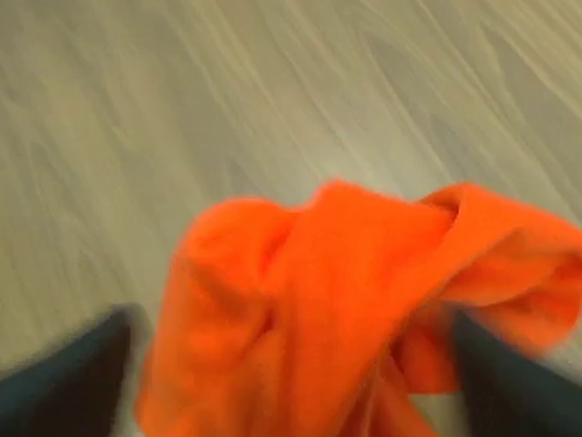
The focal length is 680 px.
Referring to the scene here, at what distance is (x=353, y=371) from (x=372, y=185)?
14.19 inches

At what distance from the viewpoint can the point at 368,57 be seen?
532 mm

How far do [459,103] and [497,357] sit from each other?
41.7 cm

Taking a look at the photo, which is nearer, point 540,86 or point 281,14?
point 540,86

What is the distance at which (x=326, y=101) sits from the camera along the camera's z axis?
526mm

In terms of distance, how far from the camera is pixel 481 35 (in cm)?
51.5

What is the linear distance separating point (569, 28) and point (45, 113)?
0.432m

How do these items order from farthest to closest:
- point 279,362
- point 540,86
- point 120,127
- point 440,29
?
point 120,127 > point 440,29 > point 540,86 > point 279,362

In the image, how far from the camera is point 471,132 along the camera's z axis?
487 millimetres

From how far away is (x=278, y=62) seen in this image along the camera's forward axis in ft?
1.805

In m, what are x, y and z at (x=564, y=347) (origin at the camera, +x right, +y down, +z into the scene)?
(0.172, 0.081, 0.417)

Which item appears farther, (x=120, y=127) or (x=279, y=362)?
(x=120, y=127)

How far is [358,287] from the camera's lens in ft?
0.471

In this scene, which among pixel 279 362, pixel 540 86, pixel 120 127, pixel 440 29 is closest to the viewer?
pixel 279 362

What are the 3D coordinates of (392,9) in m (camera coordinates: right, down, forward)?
(0.082, -0.167, 0.543)

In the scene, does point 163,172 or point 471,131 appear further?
point 163,172

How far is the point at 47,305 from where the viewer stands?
0.519 m

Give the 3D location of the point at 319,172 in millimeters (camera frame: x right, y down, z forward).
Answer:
(21, -34, 505)

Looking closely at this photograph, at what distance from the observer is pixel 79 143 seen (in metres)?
0.569

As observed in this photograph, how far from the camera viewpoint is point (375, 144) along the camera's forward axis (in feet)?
1.646

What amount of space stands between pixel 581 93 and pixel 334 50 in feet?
0.621

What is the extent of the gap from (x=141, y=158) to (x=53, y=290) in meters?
0.123

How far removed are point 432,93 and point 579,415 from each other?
447 millimetres
